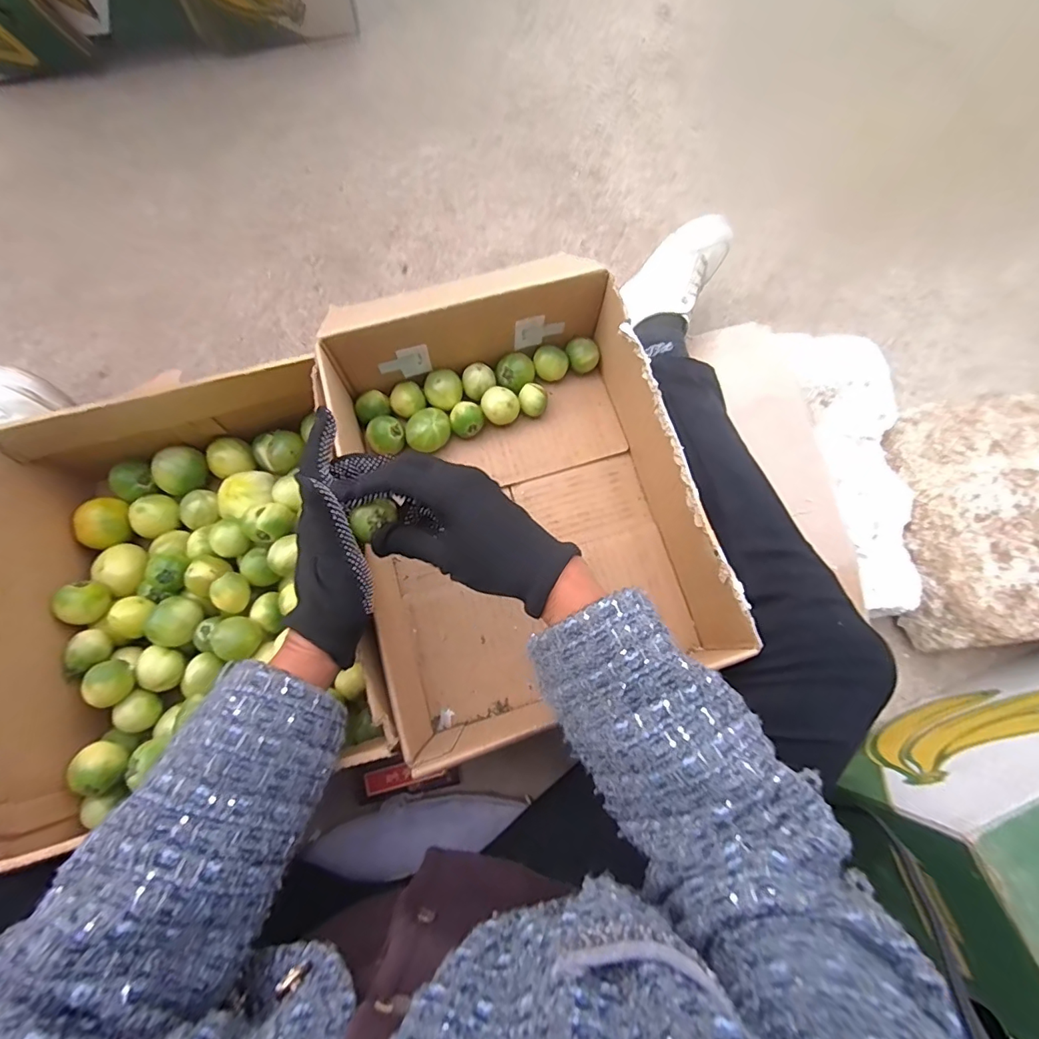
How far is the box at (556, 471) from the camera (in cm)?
45.8
